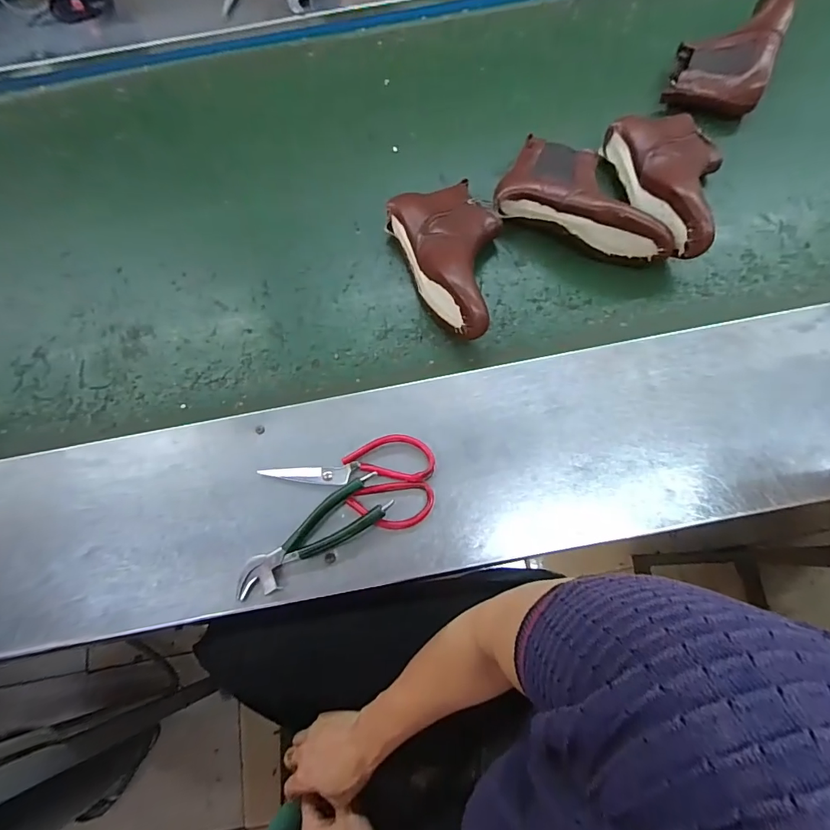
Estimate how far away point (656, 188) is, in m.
0.591
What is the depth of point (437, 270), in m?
0.573
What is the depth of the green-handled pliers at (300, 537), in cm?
49.7
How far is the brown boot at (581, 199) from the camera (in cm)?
63.2
